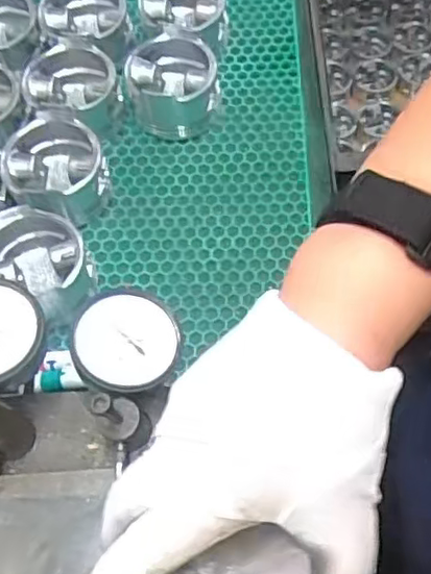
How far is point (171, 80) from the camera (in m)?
0.547
